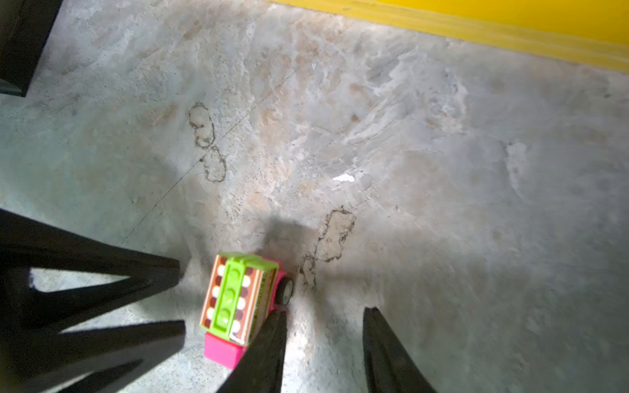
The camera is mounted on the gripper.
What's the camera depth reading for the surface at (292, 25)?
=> 5.5 inches
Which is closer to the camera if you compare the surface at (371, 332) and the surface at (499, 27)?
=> the surface at (371, 332)
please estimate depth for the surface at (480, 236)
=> 4.0 inches
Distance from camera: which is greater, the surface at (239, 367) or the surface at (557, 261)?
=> the surface at (557, 261)
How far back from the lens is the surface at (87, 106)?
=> 6.9 inches
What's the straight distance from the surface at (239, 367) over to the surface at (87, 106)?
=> 8.9 inches
